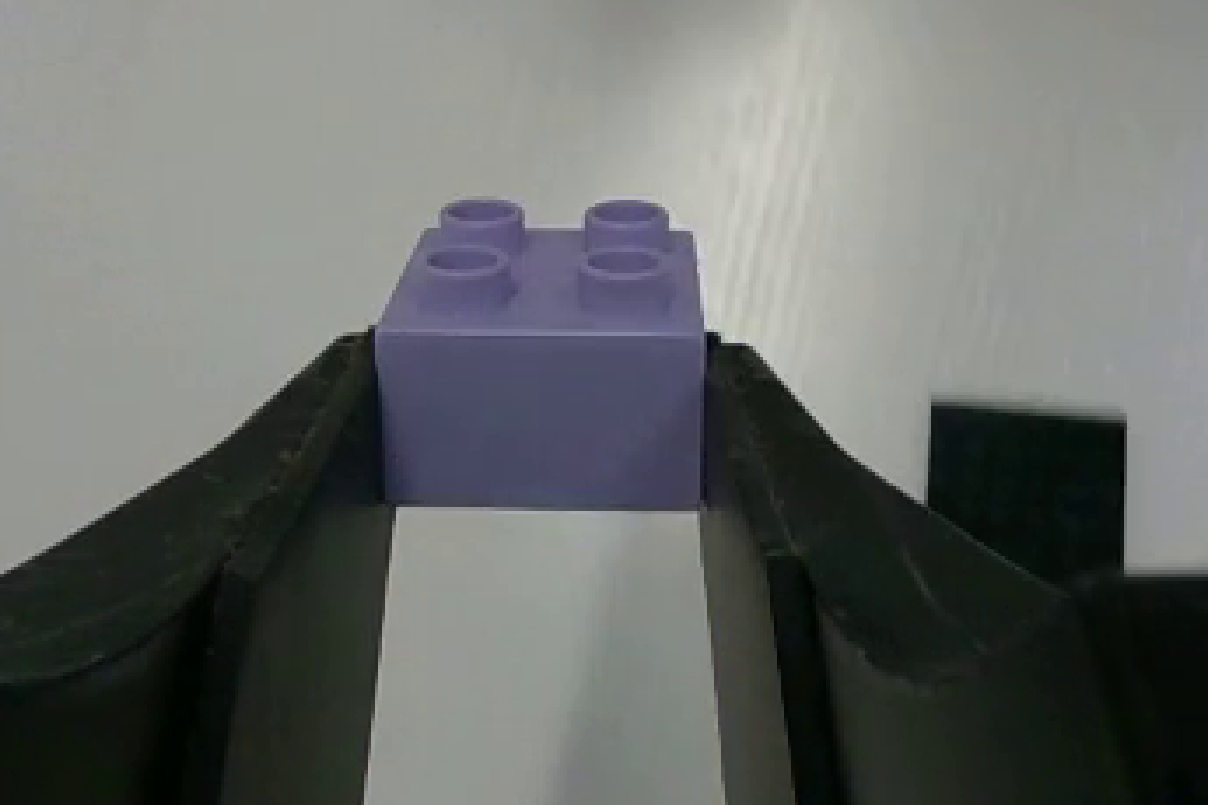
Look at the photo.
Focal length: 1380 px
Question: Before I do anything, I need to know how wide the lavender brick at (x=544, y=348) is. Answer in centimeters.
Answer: roughly 3.1 cm

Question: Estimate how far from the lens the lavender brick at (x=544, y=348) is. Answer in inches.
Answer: Maybe 5.0 in.

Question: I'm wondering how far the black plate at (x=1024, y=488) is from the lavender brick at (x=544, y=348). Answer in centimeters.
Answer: Just about 24.0 cm.

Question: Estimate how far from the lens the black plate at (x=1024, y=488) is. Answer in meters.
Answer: Looks like 0.334 m.

